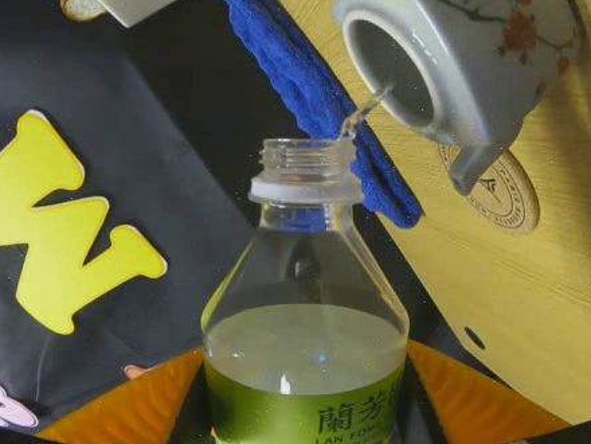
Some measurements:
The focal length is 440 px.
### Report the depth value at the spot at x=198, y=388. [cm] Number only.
11.8

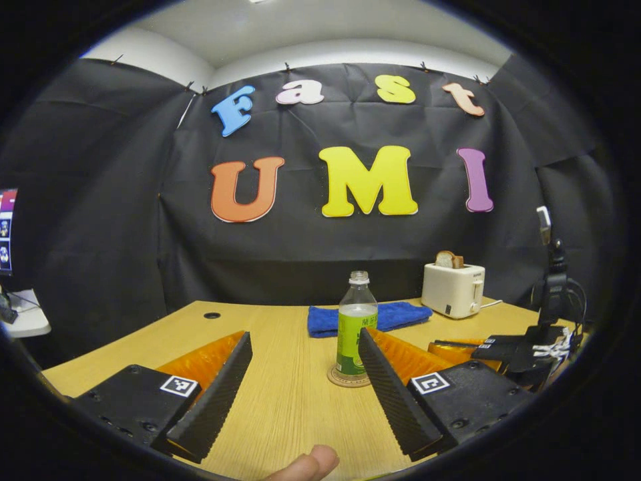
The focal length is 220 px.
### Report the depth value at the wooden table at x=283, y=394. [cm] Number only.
22.3

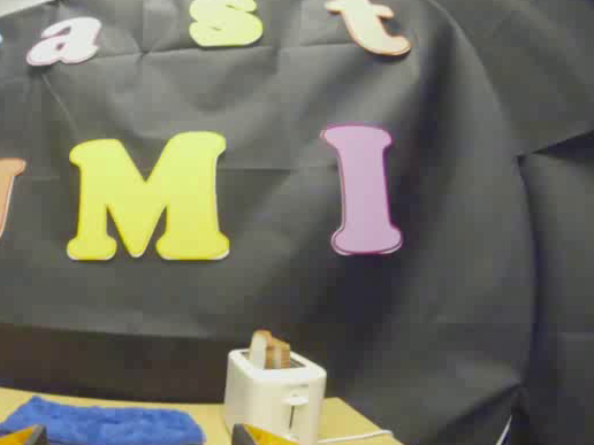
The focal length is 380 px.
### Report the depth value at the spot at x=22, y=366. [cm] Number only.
59.3

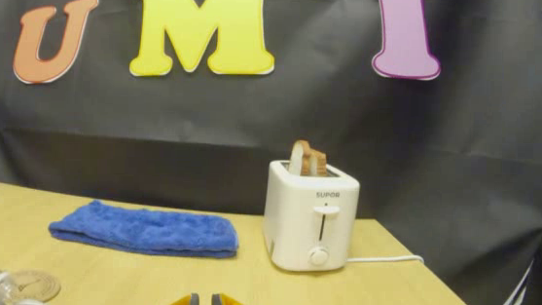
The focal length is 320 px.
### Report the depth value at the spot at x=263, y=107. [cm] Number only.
63.3

